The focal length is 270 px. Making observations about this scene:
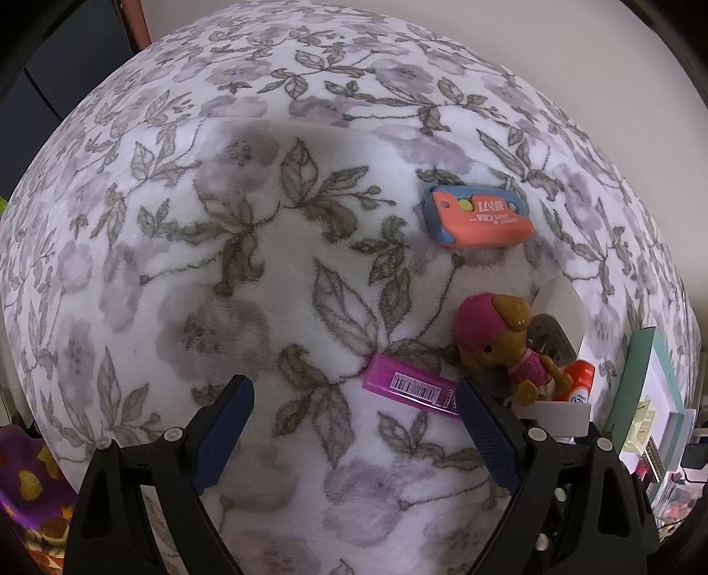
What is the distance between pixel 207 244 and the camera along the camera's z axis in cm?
14.4

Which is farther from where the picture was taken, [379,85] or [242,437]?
[379,85]

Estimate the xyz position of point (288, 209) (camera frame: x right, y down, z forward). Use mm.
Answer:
(-38, -56, 152)

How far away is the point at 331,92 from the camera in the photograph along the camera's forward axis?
0.179 meters

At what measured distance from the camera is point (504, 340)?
0.369 feet

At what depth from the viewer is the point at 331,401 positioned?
13.3cm

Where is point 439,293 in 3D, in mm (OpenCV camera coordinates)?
(49, -6, 150)

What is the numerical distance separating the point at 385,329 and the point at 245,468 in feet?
0.360

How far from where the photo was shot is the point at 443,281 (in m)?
0.151

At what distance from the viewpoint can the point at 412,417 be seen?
135mm

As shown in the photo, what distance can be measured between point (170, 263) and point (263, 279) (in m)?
0.066

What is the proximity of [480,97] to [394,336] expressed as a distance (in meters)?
0.263

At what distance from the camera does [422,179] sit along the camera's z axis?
0.164 m

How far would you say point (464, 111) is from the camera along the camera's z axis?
0.184m

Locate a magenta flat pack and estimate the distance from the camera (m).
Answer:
(409,388), 0.128 m

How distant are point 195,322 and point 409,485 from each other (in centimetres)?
15.2

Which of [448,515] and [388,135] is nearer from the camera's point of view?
[448,515]
